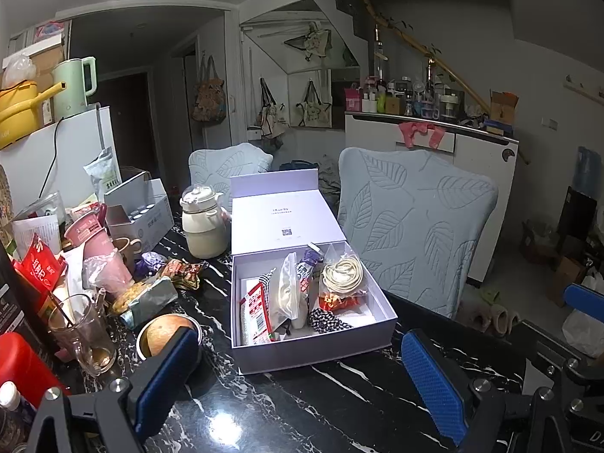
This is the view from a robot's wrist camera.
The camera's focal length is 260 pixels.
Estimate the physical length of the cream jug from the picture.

16.4 centimeters

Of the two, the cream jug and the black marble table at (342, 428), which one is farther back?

the cream jug

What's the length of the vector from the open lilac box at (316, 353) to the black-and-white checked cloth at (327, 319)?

5.7 centimeters

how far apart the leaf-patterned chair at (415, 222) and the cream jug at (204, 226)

50.7 centimeters

